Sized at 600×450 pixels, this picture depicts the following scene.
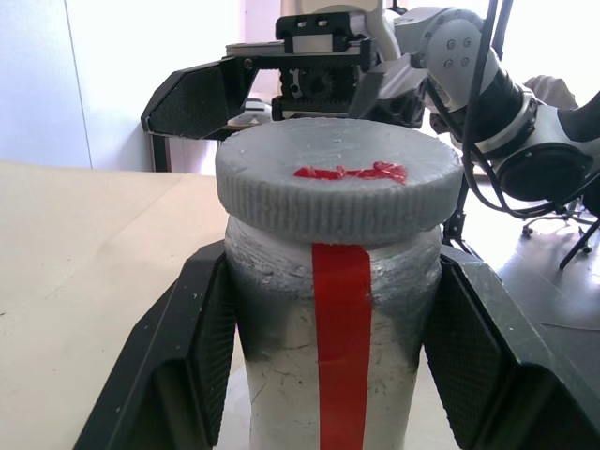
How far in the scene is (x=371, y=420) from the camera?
0.080 m

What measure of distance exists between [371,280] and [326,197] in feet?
0.057

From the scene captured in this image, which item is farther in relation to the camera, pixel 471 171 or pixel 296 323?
pixel 471 171

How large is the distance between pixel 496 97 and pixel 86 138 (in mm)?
935

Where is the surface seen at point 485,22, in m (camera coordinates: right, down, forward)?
(0.118, -0.130, 0.231)

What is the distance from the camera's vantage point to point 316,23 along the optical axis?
0.518ft

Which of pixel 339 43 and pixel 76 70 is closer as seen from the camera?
pixel 339 43

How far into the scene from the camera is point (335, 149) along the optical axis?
74 millimetres

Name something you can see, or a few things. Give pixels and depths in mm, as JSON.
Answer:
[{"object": "lid", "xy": [337, 188], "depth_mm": 58}, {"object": "jar", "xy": [337, 376], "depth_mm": 73}]

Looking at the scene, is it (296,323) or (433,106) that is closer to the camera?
(296,323)

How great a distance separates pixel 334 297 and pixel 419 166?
0.092 feet

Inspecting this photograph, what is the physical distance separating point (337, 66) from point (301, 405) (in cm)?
14.0

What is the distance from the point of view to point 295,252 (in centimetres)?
6.4

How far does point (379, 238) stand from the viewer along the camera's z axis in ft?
0.198

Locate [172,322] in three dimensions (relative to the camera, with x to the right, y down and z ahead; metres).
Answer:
(-0.022, 0.017, 0.064)

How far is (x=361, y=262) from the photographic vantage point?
62 mm

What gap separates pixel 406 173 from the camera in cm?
6.2

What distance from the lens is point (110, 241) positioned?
449 millimetres
